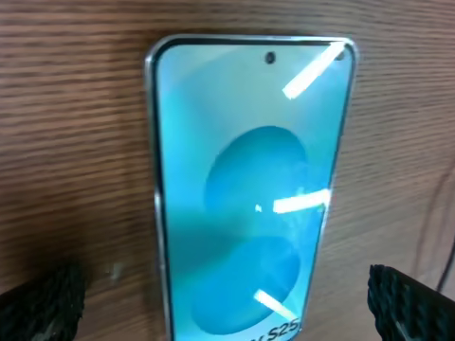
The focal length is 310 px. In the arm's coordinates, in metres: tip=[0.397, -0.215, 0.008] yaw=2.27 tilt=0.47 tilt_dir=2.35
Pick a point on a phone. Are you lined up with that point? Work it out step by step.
Phone: pixel (250, 91)
Where the gripper would land: (206, 247)
Error right in the picture ≈ 0.015 m
Error up in the picture ≈ 0.054 m
Picture right, in the arm's axes = (cos(yaw), sin(yaw)) = (cos(2.27), sin(2.27)) = (-0.644, 0.765)
Picture up, in the arm's axes = (-sin(yaw), cos(yaw)) = (-0.765, -0.644)
Move = error right · picture right + error up · picture up = 0.015 · (-0.644, 0.765) + 0.054 · (-0.765, -0.644) = (-0.051, -0.023) m
New position = tip + move = (0.397, -0.215) + (-0.051, -0.023) = (0.346, -0.238) m
Length of the move = √((-0.051)² + (-0.023)²) = 0.056 m
Lined up (within 0.02 m)? 0.056 ≥ 0.02, so no
